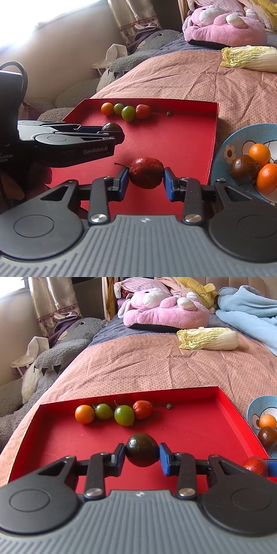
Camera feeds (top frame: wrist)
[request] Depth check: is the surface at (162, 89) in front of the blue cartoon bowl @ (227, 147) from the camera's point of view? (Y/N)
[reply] N.
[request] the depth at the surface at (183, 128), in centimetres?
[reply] About 27.7 centimetres.
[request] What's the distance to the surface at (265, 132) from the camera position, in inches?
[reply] About 7.7 inches.
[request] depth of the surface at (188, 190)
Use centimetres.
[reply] About 8.2 centimetres.
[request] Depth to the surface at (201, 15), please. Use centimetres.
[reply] About 47.0 centimetres.
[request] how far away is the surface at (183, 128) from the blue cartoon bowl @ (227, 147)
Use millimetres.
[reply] About 93 millimetres.
